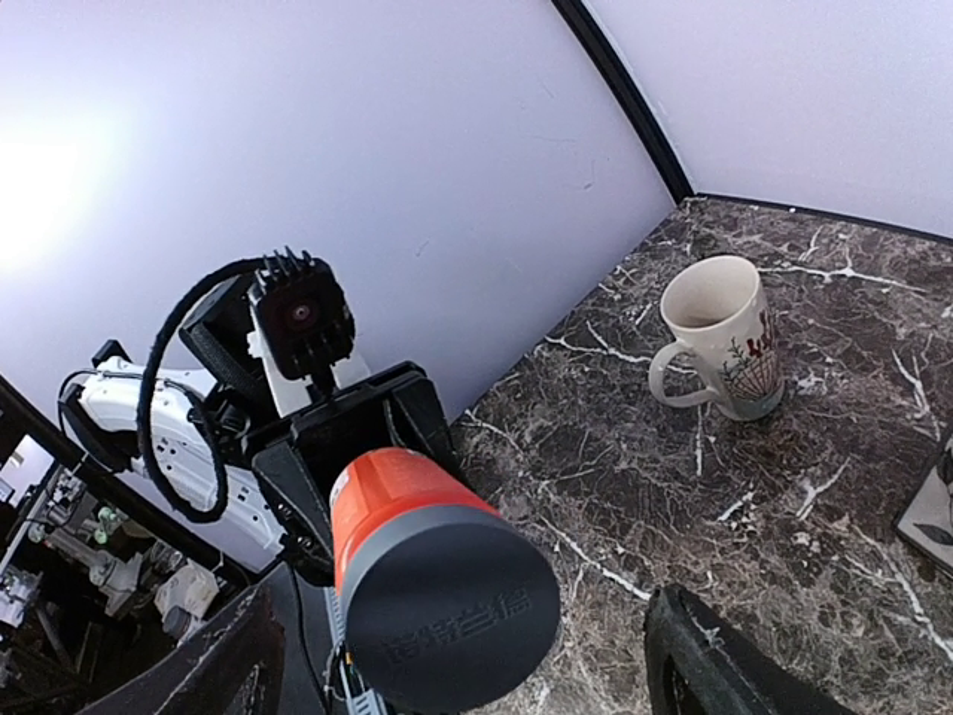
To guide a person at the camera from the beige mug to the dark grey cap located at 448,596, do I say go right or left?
left
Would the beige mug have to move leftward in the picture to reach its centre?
yes
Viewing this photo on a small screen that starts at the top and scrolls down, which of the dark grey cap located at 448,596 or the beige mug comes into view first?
the beige mug
